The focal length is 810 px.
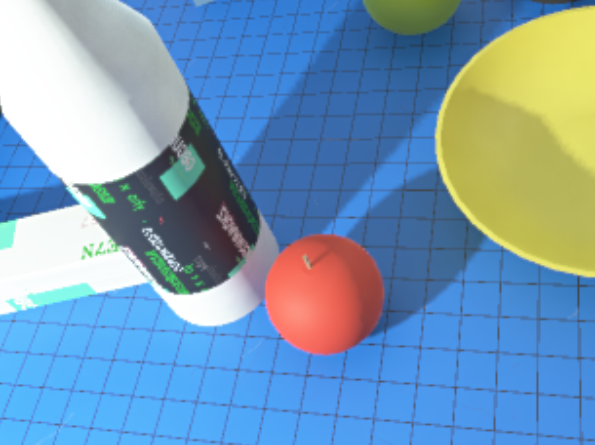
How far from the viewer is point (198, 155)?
38.7cm

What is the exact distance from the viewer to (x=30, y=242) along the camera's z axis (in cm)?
51.1

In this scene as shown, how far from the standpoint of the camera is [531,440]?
40.4 cm

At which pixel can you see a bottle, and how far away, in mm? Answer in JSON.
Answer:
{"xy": [92, 90], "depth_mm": 328}

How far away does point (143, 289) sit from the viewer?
1.689ft

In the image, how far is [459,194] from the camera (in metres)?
0.44

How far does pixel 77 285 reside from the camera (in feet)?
1.68

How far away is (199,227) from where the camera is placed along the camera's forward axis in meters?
0.41
